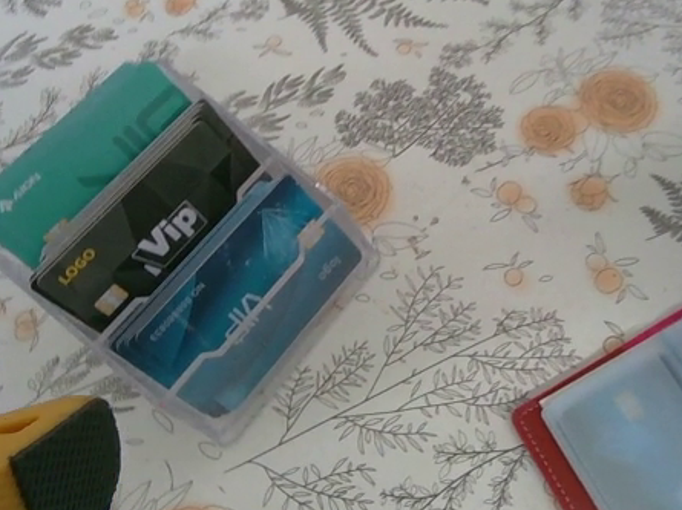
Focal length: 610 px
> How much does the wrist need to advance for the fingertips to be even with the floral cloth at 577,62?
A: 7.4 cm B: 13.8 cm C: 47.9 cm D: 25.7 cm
D
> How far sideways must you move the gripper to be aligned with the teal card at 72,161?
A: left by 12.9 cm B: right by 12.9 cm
A
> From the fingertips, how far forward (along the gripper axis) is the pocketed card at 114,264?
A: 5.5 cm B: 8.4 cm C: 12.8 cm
C
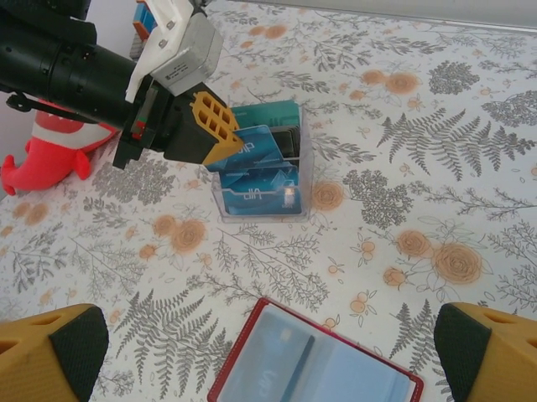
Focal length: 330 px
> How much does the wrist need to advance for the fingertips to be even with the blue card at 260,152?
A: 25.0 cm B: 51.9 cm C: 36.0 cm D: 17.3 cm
A
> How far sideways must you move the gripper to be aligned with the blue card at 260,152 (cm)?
Left by 1.0 cm
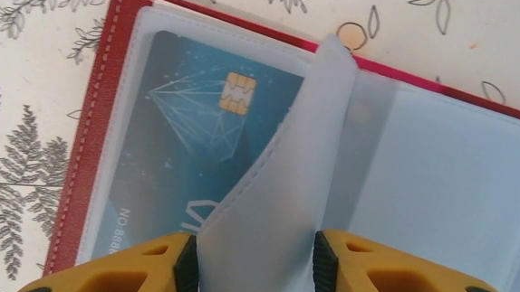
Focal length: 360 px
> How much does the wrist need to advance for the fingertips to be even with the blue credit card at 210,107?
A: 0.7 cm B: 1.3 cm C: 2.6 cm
C
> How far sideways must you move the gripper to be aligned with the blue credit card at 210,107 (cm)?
Left by 1.3 cm
